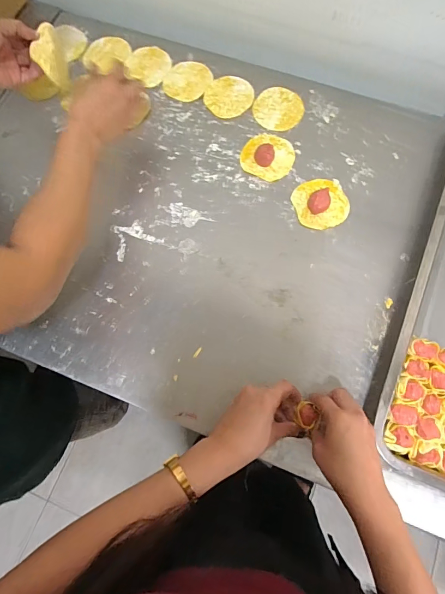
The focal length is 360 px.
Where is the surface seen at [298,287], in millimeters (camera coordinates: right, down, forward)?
(110, -14, 525)

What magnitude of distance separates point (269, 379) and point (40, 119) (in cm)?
59.9

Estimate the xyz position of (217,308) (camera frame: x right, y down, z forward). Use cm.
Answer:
(-0.7, 1.7, 51.5)

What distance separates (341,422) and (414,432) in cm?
12.0

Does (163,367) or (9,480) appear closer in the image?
(163,367)

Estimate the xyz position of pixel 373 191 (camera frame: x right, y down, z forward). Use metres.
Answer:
(0.235, -0.164, 0.563)

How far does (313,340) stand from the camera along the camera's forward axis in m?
0.502

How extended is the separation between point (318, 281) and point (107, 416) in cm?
71.2

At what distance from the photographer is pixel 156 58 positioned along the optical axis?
642 millimetres

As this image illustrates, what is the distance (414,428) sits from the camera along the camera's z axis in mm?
433

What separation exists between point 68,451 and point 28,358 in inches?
31.78

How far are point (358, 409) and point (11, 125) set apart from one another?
27.28 inches

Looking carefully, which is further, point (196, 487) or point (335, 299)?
point (335, 299)

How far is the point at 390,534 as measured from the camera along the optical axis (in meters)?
0.325

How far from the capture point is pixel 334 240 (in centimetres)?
54.4

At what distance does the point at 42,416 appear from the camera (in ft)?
2.010

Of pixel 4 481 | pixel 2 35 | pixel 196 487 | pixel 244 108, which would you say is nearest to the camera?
pixel 196 487

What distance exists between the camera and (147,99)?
2.039 ft

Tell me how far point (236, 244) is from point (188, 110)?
10.35 inches

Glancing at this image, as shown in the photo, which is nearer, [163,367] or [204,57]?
[163,367]

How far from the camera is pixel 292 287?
20.69 inches

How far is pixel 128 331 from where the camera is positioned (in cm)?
51.3

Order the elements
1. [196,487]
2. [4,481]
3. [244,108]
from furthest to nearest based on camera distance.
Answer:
[244,108]
[4,481]
[196,487]
